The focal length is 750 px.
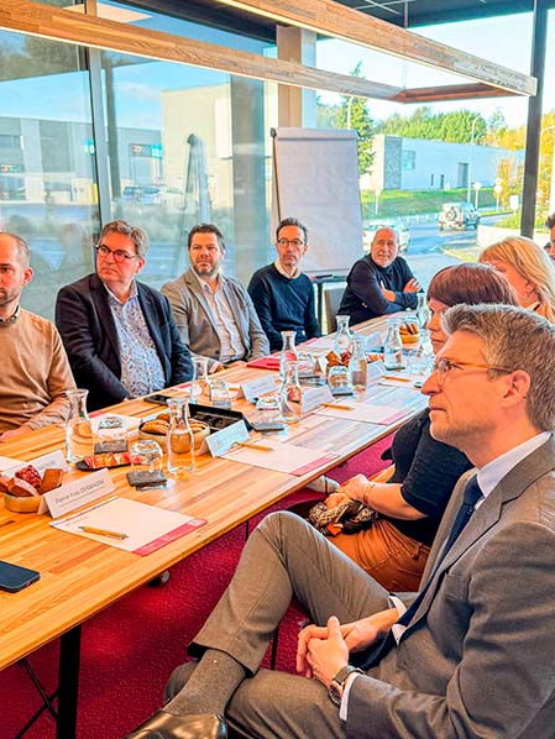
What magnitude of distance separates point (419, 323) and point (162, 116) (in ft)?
8.50

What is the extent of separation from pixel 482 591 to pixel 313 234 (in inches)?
200

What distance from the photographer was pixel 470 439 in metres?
1.39

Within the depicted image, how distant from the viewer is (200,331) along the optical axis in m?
4.35

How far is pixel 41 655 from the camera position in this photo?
8.16ft

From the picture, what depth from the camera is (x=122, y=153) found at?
17.1 ft

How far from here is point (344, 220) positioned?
6191mm

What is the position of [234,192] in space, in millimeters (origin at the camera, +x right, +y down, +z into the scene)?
(-359, -1469, 6245)

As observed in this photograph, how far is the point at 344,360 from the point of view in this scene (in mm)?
3310

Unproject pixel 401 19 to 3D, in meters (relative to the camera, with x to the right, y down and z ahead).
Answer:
(0.97, -2.75, 5.95)

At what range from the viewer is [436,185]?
21.3 ft

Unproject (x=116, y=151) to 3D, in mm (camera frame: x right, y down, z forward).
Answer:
(-1101, -1494, 5162)

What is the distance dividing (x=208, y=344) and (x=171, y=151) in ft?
6.54

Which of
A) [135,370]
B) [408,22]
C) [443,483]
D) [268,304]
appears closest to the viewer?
[443,483]

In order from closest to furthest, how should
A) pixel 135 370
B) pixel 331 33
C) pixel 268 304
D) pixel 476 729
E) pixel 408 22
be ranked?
1. pixel 476 729
2. pixel 331 33
3. pixel 135 370
4. pixel 268 304
5. pixel 408 22

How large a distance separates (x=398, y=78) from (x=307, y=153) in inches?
44.9

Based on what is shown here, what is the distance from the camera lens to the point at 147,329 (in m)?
3.79

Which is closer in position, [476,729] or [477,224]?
[476,729]

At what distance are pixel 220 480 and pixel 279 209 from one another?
3.94 m

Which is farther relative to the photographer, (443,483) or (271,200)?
(271,200)

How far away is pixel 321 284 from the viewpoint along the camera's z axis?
237 inches

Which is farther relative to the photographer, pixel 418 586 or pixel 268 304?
pixel 268 304

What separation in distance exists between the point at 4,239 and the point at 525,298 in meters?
2.04
